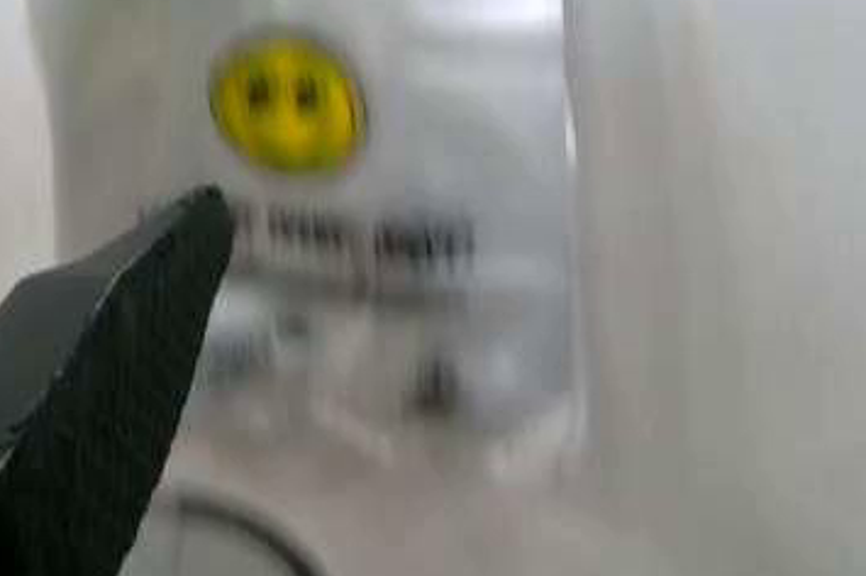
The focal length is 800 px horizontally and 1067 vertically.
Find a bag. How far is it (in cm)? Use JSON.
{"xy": [315, 98], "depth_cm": 44.4}
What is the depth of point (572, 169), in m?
0.402
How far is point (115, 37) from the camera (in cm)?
43.2
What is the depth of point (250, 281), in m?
0.500
